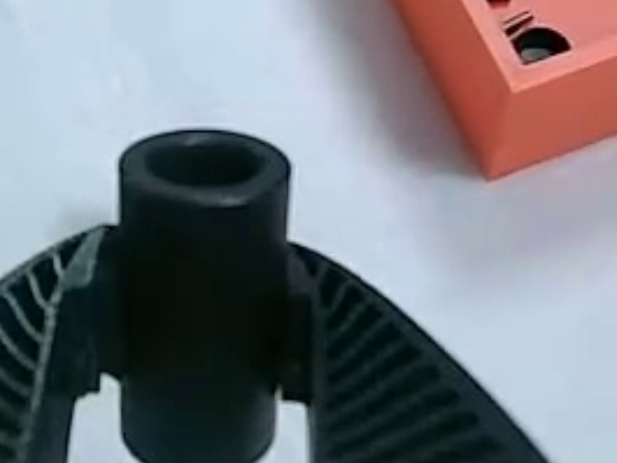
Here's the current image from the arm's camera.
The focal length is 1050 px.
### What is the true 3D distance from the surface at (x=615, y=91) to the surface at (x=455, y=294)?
Roughly 6.2cm.

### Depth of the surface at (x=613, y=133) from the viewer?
Roughly 27.7cm.

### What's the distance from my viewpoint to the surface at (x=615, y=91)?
Roughly 25.2cm.

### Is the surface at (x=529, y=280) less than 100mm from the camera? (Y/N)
N.

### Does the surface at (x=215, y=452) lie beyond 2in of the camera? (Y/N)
Y.

